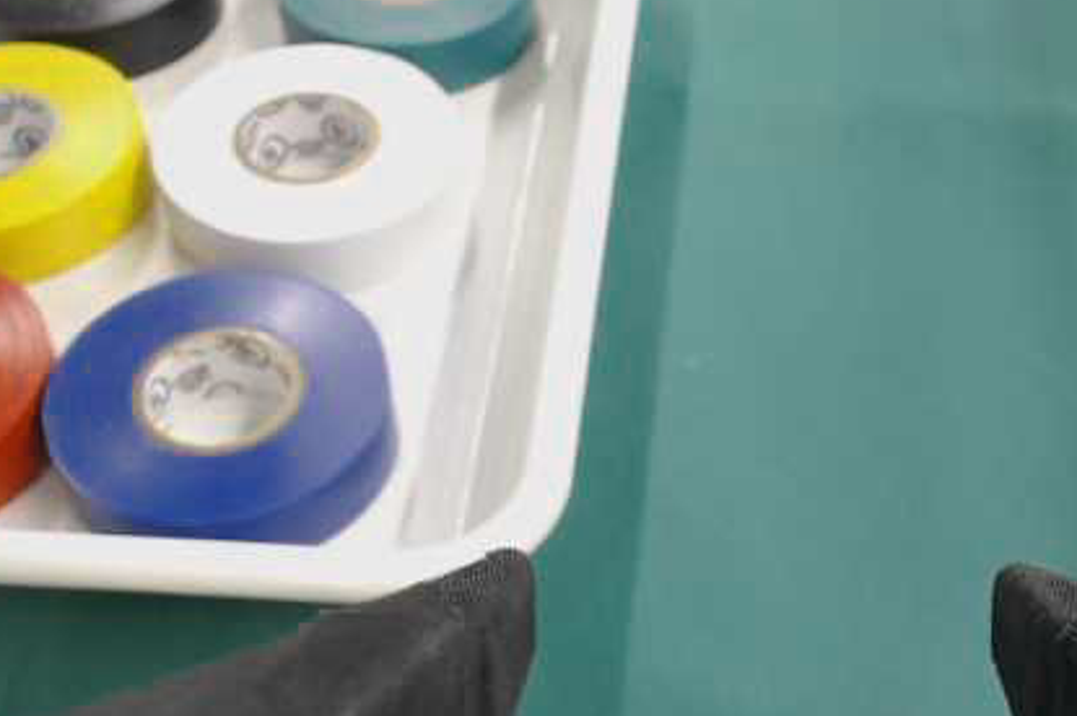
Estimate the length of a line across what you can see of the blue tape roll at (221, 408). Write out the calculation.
Physical size ≈ 7.5 cm
Opposite edges: (45, 407), (390, 407)
Apparent size = 390 - 45 = 345 px
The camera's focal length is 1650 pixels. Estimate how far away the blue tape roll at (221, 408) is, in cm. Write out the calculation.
Depth = focal length · physical size / apparent size = 1650 · 7.5 / 345 = 35.9 cm
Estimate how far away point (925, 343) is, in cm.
41.5
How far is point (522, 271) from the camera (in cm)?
41.6
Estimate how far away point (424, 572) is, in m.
0.31
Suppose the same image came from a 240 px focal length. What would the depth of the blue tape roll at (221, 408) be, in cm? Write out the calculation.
Depth = focal length · physical size / apparent size = 240 · 7.5 / 345 = 5.2 cm
